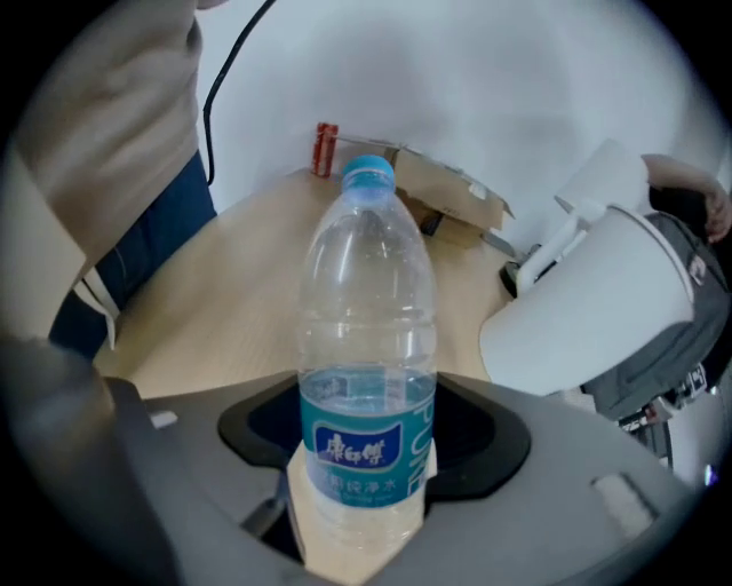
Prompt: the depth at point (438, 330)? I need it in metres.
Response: 0.213 m

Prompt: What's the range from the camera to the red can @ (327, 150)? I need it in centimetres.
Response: 36.8 cm

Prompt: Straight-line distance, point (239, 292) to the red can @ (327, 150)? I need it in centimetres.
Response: 41.5 cm

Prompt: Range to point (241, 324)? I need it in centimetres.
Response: 15.2 cm

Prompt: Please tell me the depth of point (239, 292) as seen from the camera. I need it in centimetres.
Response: 17.1 cm

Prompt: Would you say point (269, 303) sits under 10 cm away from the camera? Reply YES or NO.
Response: NO

